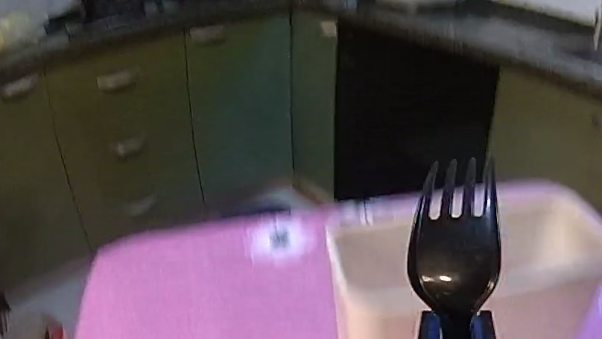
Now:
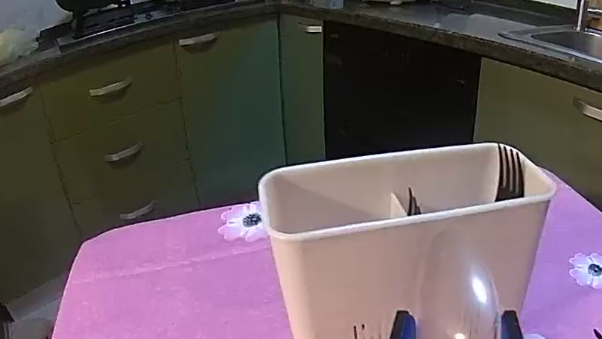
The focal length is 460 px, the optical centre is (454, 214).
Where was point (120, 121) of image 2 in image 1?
[127, 113]
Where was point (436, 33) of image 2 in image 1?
[453, 43]
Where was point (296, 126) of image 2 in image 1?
[304, 127]
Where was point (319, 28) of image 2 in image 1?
[334, 29]
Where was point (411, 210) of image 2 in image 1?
hidden
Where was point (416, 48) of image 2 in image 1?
[434, 56]
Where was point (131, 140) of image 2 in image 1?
[137, 133]
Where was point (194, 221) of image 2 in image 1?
[217, 234]
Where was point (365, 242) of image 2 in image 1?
hidden
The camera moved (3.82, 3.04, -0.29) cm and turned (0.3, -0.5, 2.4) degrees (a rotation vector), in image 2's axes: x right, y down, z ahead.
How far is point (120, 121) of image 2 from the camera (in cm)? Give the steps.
Same point in image 1: (127, 113)
Lens distortion: too large to triangulate
Depth ~ 114.2 cm
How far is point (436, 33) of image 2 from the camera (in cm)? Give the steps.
Same point in image 1: (453, 43)
Lens distortion: too large to triangulate
Depth ~ 103.2 cm
